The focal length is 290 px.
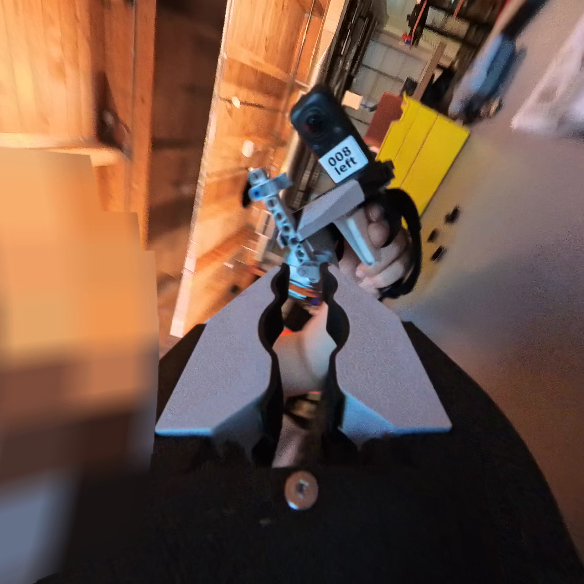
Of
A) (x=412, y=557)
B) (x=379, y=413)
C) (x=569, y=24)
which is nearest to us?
(x=412, y=557)

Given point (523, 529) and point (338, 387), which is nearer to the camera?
point (523, 529)

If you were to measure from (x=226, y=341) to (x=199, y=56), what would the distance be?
411.0cm

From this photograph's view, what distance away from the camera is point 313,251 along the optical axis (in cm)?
17.2

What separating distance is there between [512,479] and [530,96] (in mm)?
323

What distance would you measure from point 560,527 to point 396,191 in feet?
0.792

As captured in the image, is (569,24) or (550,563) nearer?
(550,563)

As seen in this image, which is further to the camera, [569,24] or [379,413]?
[569,24]

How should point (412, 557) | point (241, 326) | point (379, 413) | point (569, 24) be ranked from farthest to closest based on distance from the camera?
point (569, 24), point (241, 326), point (379, 413), point (412, 557)

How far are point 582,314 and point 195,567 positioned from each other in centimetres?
14.3

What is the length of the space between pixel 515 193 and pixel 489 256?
50 mm

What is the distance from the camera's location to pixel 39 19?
2.165 meters

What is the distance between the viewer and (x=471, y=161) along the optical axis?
0.319m

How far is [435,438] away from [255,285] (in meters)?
0.078

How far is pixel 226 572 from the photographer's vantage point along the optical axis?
0.042 meters

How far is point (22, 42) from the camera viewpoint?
84.22 inches

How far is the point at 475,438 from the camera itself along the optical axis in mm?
60

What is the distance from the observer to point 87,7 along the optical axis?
94.32 inches

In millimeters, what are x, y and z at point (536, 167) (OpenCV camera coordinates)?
(160, -82, 180)

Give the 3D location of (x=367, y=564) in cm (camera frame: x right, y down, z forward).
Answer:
(1.1, 4.0, 4.2)

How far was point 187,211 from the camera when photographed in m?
4.238

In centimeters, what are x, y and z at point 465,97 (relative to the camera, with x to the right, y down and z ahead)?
(23.0, -25.8, 36.8)

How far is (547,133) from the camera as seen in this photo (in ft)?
0.608
